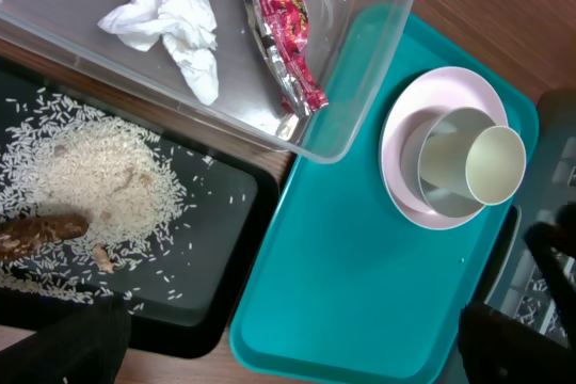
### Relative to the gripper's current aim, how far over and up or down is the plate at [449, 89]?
Right: 17.7 cm; up: 0.5 cm.

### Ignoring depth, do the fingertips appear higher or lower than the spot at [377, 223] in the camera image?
Lower.

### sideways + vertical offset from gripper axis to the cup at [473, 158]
Right: 16.8 cm; down: 4.2 cm.

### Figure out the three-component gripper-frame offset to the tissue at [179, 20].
Left: 8.6 cm; up: 7.5 cm; forward: 21.4 cm.

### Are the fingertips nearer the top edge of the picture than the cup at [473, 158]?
No.

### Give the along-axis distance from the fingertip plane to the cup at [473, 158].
23.7 cm.

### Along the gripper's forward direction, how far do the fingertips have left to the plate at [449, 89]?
34.1 cm.

